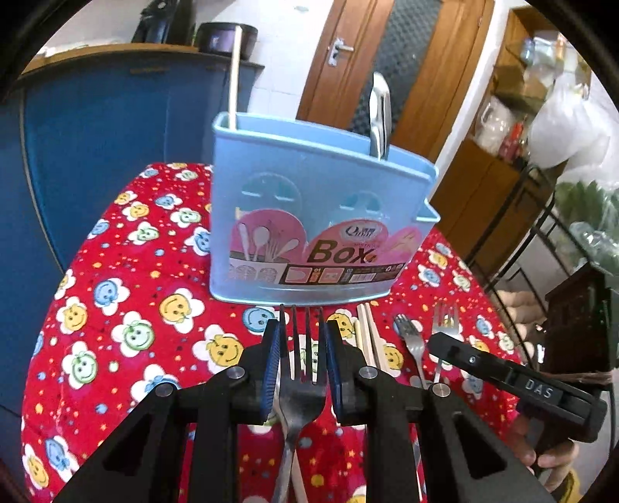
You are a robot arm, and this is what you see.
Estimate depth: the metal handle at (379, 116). ~169 millimeters
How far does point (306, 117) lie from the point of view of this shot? ~1160 millimeters
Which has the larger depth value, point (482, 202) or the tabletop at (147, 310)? point (482, 202)
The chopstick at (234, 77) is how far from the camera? ~133 millimeters
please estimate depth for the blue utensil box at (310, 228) ~154 millimeters
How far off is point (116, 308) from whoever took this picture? ~157 millimeters
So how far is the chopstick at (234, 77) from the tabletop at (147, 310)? ~199 millimeters
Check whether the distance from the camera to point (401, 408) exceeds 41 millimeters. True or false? true
